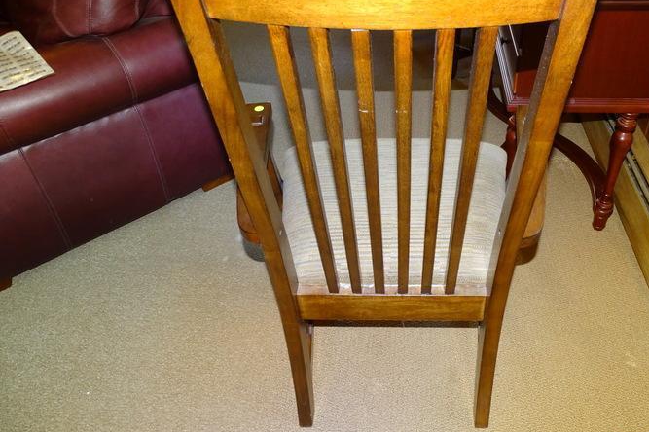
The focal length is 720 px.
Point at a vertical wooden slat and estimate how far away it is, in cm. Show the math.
Location: (303, 146)
Edges: (277, 25), (334, 292)
Size in the image = √((334 − 277)² + (292 − 25)²) = 273 px
Real size ≈ 55.5 cm
Distance from the camera = focal length × real size ÷ size in the image = 720 × 55.5 ÷ 273 = 146.4 cm
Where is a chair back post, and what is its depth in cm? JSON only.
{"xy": [541, 131], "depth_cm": 142.0}
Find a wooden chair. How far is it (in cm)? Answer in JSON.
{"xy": [396, 8], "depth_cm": 126.5}
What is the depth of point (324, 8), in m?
1.269
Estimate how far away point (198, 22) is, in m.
1.291
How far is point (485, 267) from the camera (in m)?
1.847
